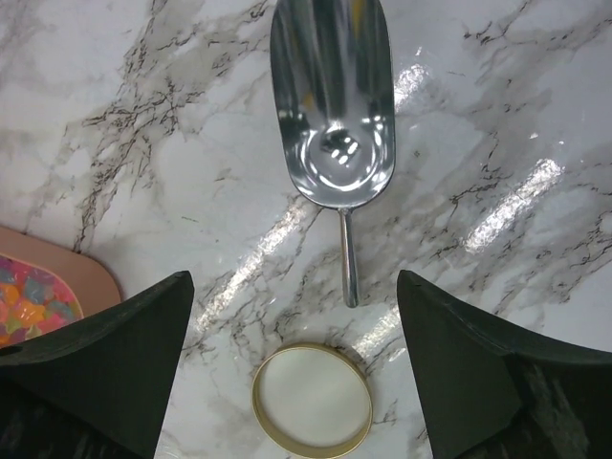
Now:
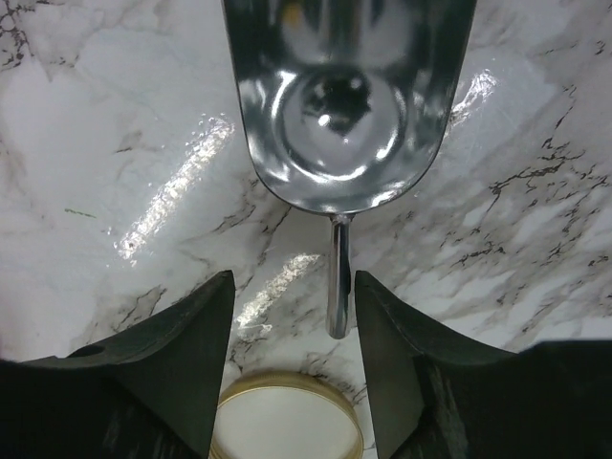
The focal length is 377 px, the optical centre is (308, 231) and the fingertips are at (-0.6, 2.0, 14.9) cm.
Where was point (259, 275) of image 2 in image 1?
[297, 263]
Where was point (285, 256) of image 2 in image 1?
[314, 249]
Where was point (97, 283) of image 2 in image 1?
[193, 267]
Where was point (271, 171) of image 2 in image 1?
[303, 185]
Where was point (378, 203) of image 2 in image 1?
[367, 199]
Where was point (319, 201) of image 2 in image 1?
[332, 201]
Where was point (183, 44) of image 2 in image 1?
[257, 119]
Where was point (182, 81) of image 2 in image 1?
[254, 139]
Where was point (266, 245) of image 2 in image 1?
[301, 241]
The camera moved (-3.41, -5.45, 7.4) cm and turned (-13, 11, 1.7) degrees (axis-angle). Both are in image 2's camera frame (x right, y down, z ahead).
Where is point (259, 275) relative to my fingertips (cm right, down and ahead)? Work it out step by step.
In image 1: (297, 263)
Lens distortion: small
With the camera's turn undone = (297, 263) rotated by (13, -11, -1.7) degrees = (222, 178)
Parallax in y = 178 - 275 = -97 px
Pixels from centre = 178 - 231 = -53 px
Depth = (focal length · move down - pixels from centre · move ahead) / parallax = (377 · (-5.45) - (-53) · 7.4) / (-97) = (-2054.65 - (-392.2)) / (-97) = -1662.45 / (-97) = 17.1 cm
Right of the camera = (x - centre x) · depth / focal length = (259 - 308) · 17.1 / 377 = -2.2 cm
Down from the camera = (y - centre y) · depth / focal length = (275 - 231) · 17.1 / 377 = 2.0 cm
Offset = (right, down, depth) - fingertips = (-2.2, 2.0, 17.1) - (-0.6, 2.0, 14.9) = (-1.6, 0.0, 2.2) cm
Between the fingers? maybe
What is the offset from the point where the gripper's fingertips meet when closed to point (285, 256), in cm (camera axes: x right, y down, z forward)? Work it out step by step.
In image 1: (314, 249)
Lens distortion: small
With the camera's turn undone = (314, 249) rotated by (13, -11, -1.7) degrees = (239, 163)
Parallax in y = 163 - 256 = -93 px
Pixels from centre = 163 - 231 = -68 px
Depth = (focal length · move down - pixels from centre · move ahead) / parallax = (377 · (-5.45) - (-68) · 7.4) / (-93) = (-2054.65 - (-503.2)) / (-93) = -1551.45 / (-93) = 16.7 cm
Right of the camera = (x - centre x) · depth / focal length = (285 - 308) · 16.7 / 377 = -1.0 cm
Down from the camera = (y - centre y) · depth / focal length = (256 - 231) · 16.7 / 377 = 1.1 cm
Offset = (right, down, depth) - fingertips = (-1.0, 1.1, 16.7) - (-0.6, 2.0, 14.9) = (-0.4, -0.9, 1.8) cm
Between the fingers? no
